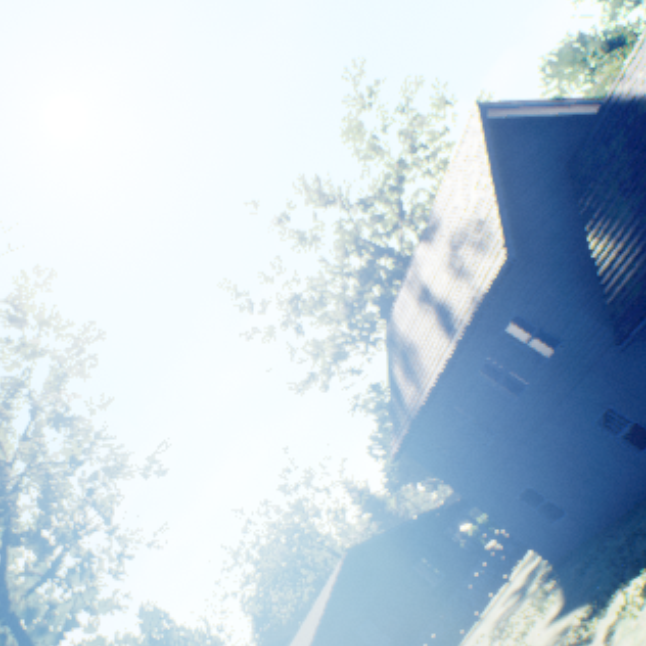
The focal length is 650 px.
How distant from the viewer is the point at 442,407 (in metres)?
24.2

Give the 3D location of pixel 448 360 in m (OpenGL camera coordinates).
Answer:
(3.89, -1.43, -22.50)

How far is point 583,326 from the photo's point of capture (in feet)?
62.5

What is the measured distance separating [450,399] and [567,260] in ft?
19.8

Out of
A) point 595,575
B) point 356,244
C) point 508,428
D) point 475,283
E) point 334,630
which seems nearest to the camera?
point 595,575

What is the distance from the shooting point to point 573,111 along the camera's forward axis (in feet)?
81.3

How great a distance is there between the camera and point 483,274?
20.5 metres

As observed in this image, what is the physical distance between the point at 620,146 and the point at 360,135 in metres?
19.1

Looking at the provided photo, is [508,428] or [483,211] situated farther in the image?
[508,428]

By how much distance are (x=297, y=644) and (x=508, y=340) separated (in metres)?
30.4

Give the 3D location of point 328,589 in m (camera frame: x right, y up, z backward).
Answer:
(0.25, -15.12, -35.59)

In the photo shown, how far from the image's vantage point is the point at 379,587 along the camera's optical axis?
115 ft

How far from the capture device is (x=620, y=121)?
2030 cm

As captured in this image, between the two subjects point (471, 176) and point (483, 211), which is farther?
point (471, 176)

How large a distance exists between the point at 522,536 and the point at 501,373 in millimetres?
7281

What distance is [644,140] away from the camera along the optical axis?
19.0 meters

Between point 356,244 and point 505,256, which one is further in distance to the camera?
point 356,244

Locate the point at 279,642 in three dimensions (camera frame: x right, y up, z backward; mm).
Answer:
(-4397, -32669, -62618)

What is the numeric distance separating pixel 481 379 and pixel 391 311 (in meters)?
9.18

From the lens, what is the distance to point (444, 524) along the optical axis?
124 ft

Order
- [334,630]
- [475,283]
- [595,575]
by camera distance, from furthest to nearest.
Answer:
[334,630] → [475,283] → [595,575]

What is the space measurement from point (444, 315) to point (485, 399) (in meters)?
3.11

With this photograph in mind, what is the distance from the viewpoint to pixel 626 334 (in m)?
18.2
